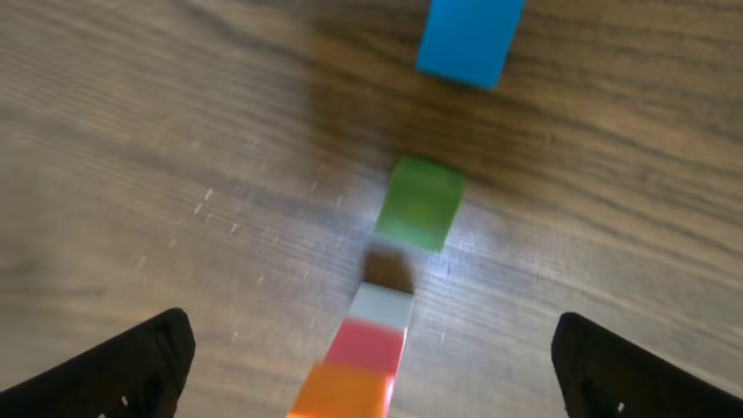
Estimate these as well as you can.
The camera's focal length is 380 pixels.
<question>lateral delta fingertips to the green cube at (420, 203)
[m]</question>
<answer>0.017 meters to the right</answer>
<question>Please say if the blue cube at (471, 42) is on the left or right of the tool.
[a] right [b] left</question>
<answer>[a]</answer>
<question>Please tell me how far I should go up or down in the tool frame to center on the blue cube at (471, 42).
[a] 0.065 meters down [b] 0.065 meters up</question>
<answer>[b]</answer>
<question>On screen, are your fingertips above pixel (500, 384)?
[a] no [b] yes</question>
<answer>[b]</answer>
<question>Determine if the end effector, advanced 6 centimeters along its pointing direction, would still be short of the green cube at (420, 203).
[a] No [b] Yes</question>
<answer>[a]</answer>
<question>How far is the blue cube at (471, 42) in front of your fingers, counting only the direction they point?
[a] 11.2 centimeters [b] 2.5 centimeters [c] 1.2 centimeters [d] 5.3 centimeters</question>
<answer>[d]</answer>
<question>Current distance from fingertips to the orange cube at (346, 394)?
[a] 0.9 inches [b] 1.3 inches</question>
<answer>[b]</answer>
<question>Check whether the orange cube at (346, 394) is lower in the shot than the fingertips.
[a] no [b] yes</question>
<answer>[b]</answer>
